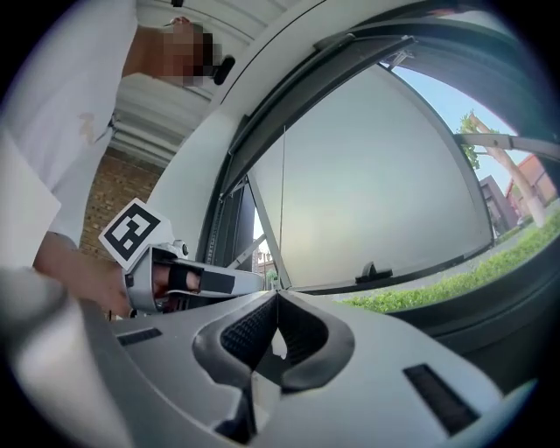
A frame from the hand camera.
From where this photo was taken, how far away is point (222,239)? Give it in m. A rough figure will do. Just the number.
0.48

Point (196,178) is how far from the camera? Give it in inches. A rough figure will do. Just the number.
22

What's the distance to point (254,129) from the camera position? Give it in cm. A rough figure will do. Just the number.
56

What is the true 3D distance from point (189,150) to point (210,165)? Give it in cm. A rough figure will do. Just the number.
15

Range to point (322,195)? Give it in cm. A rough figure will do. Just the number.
47

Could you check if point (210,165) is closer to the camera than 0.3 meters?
no

